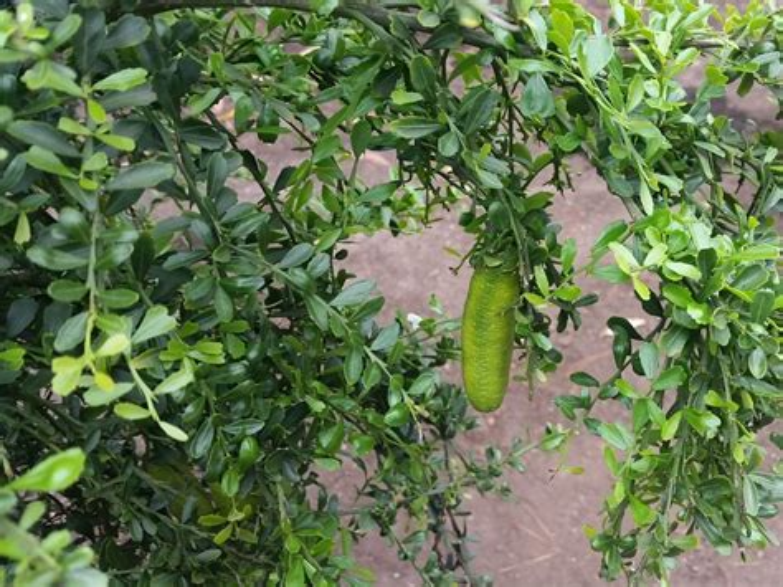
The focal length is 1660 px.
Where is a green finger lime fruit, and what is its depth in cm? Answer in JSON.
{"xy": [488, 336], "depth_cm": 83.6}
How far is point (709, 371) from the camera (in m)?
0.754
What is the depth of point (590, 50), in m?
0.742
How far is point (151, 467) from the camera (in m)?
0.874
